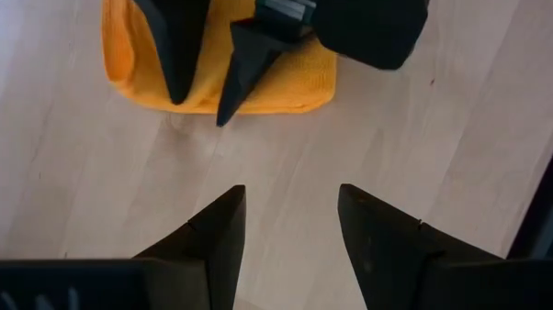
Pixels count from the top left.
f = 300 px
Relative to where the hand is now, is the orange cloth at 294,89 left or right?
right
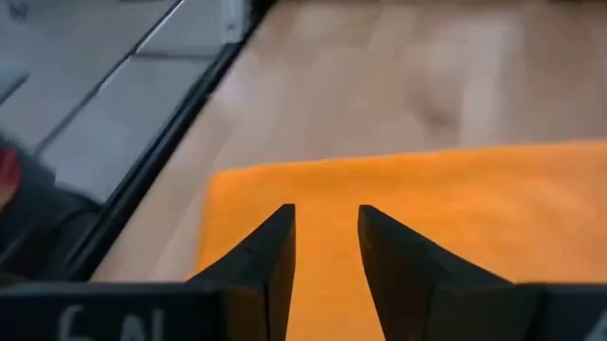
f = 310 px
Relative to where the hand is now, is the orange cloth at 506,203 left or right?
right
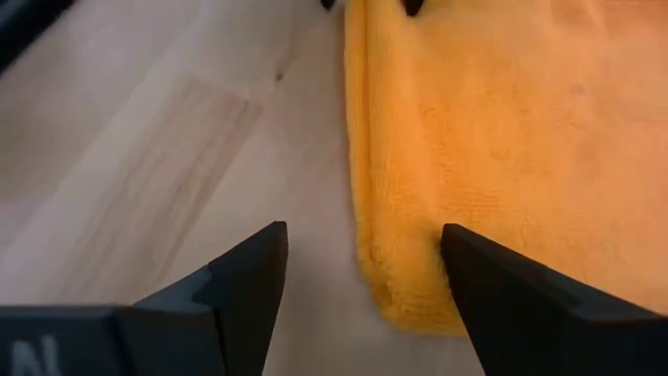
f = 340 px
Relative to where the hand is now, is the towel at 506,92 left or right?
right
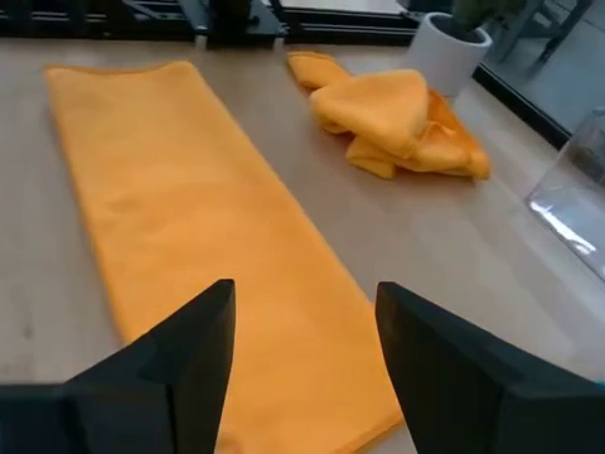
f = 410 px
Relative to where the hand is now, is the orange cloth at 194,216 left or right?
left
